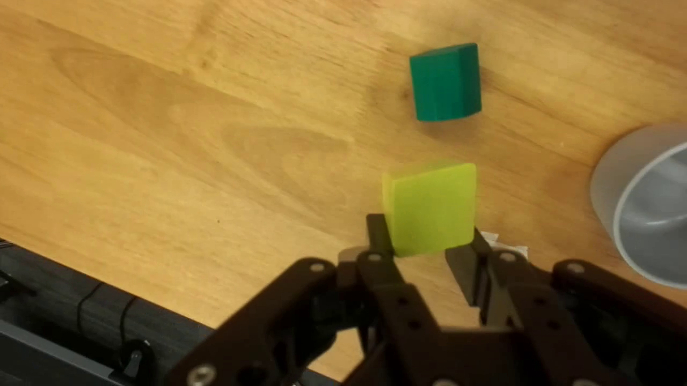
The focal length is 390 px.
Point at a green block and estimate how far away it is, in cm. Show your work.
Position in the image: (447, 82)
Opposite edges: (442, 48), (451, 120)
Span in pixels = √((451 - 442)² + (120 - 48)²) = 73 px
Real span ≈ 3.9 cm
Distance from the camera = focal length · real span / span in pixels = 390 · 3.9 / 73 = 20.8 cm
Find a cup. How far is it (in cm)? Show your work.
Position in the image: (617, 179)
Opposite edges: (638, 130), (638, 272)
Span in pixels = 272 - 130 = 142 px
Real span ≈ 8.2 cm
Distance from the camera = focal length · real span / span in pixels = 390 · 8.2 / 142 = 22.5 cm
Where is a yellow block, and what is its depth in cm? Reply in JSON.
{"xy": [434, 209], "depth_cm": 14.4}
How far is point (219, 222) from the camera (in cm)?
32.8
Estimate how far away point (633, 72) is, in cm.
23.1
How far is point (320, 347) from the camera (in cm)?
11.9
